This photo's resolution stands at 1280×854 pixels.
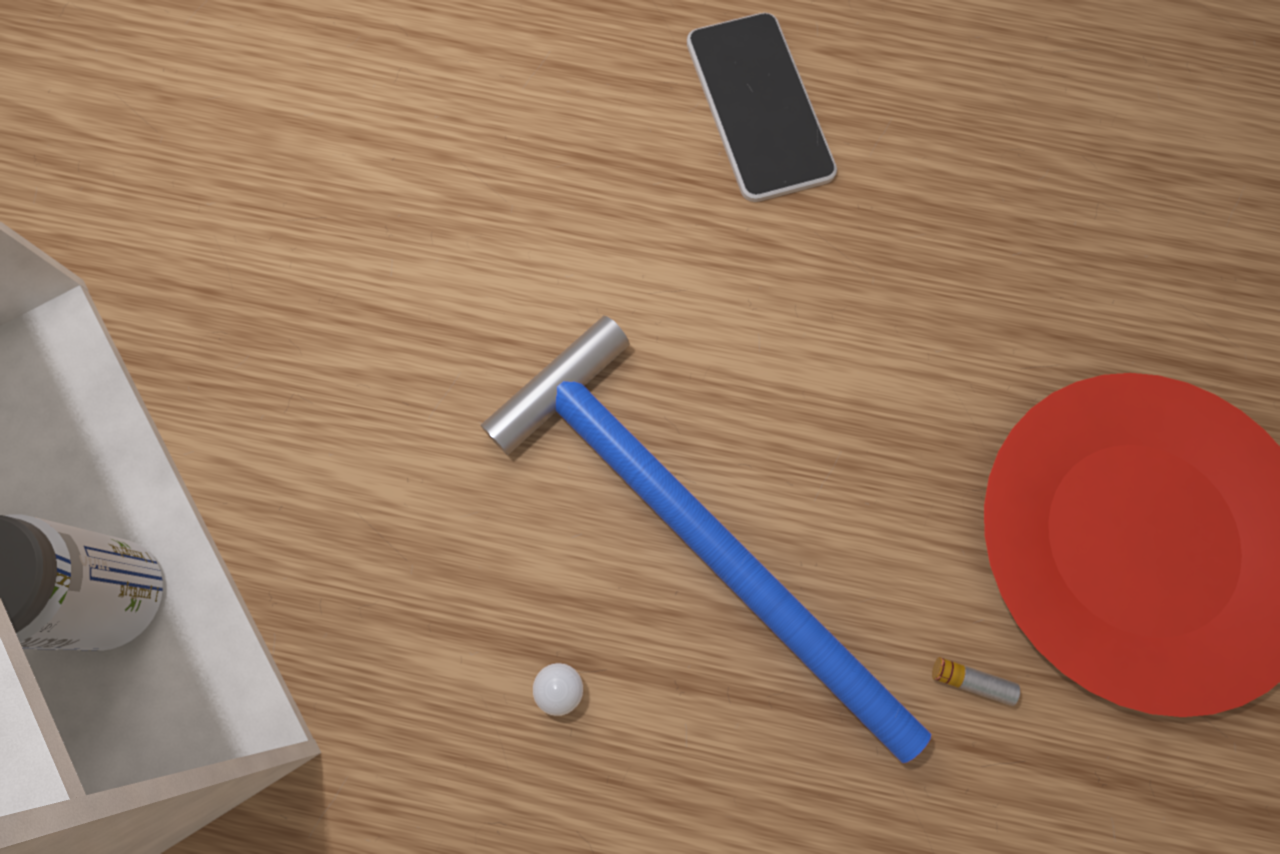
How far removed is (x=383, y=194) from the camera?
2.055ft

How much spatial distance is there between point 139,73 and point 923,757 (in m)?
0.73

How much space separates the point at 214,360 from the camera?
0.59m

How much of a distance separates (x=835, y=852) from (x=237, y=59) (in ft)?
2.26

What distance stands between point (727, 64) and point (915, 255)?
20.0 centimetres

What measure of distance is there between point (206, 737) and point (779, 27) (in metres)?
0.62

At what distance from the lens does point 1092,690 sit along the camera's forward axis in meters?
0.53

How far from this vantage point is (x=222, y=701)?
0.53 metres

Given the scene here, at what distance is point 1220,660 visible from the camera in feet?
1.77

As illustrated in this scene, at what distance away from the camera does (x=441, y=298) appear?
60.6cm

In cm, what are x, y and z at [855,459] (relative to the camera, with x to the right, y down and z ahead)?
(14.4, 2.2, 58.1)

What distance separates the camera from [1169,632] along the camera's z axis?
0.55 metres

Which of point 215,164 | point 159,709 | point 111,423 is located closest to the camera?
point 159,709

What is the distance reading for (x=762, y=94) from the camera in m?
0.64

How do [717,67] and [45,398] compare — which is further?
[717,67]

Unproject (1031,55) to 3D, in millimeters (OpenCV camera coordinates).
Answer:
(300, -285, 667)
